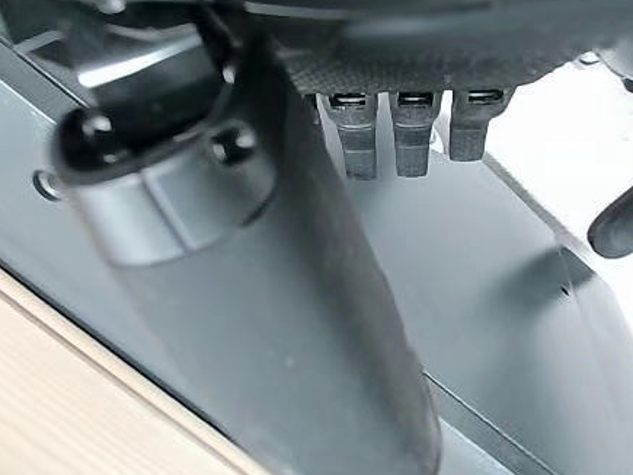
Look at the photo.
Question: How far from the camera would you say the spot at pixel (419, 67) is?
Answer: 7.3 centimetres

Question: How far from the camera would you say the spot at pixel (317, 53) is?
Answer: 7.0 centimetres

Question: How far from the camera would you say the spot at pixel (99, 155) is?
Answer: 6.0 centimetres

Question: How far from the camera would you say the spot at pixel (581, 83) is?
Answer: 50.3 centimetres

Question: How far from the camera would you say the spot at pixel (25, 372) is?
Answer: 21.7 centimetres

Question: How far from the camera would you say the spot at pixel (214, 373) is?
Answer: 7.3 centimetres

